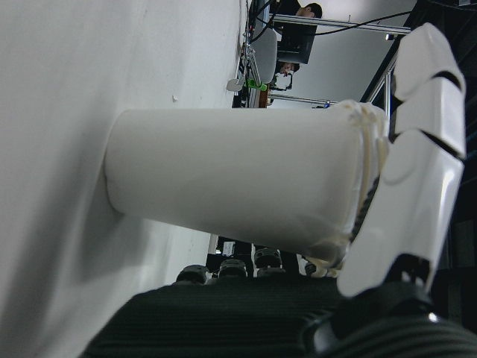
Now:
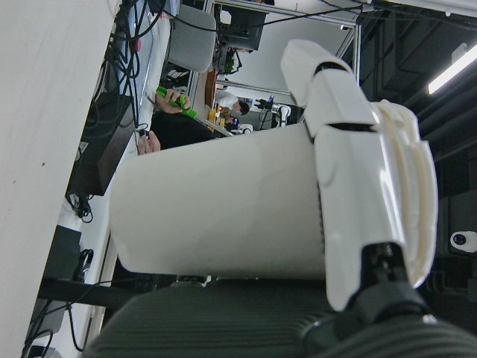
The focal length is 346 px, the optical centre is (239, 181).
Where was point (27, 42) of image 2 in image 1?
[222, 33]
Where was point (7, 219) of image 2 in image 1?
hidden
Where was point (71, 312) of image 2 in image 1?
hidden
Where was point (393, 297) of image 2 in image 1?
on the gripper
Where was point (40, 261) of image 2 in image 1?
hidden
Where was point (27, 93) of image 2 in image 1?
[219, 76]
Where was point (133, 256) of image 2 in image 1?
moved
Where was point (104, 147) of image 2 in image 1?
hidden
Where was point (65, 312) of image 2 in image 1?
hidden
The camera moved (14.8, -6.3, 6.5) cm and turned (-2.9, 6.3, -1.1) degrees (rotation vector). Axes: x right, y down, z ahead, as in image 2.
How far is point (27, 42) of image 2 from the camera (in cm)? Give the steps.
In image 1: (222, 33)
Lens distortion: small
Without the rotation = (222, 33) rotated by (2.9, -6.3, 1.1) degrees = (186, 9)
Shift in x = 186 - 27 = 159 px
Pixels from centre = 186 - 239 = -53 px
Depth = (focal length × move right - pixels from centre × move ahead) / shift = (346 × 14.8 - (-53) × 6.5) / 159 = (5120.8 - (-344.5)) / 159 = 5465.3 / 159 = 34.4 cm
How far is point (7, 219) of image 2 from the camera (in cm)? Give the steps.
In image 1: hidden, so can't triangulate
Estimated depth ≈ 35.2 cm
